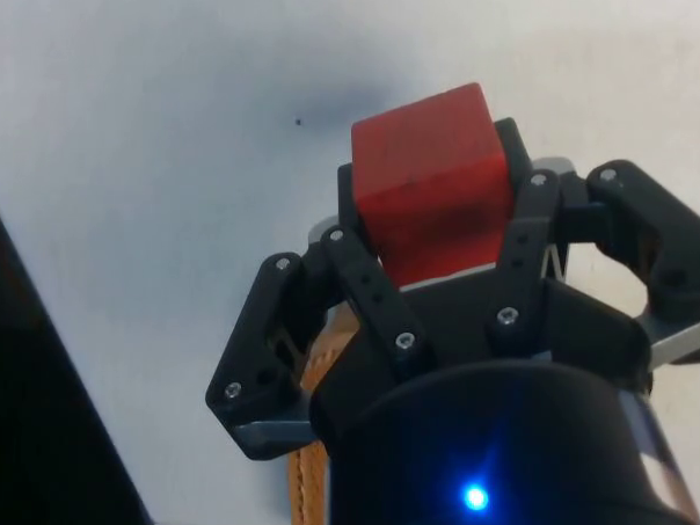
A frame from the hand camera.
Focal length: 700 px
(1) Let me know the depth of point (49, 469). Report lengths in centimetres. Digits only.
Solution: 124.1
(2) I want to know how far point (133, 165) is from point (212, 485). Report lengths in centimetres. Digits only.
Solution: 31.4
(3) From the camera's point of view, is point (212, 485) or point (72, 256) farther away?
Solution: point (212, 485)
